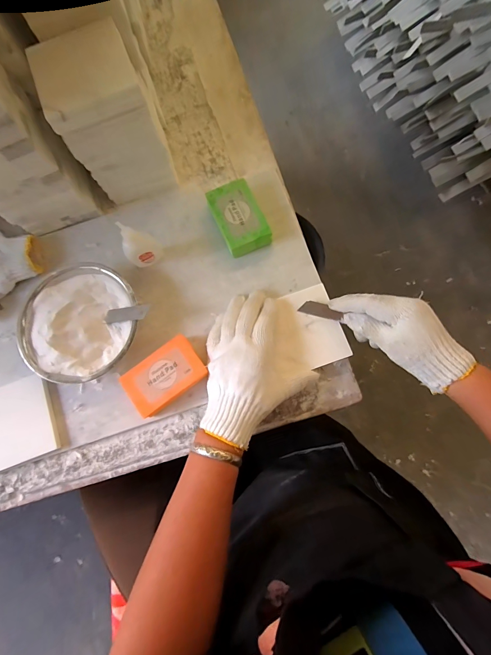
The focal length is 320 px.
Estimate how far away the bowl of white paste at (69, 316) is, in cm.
40.7
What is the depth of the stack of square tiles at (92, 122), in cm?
40.1
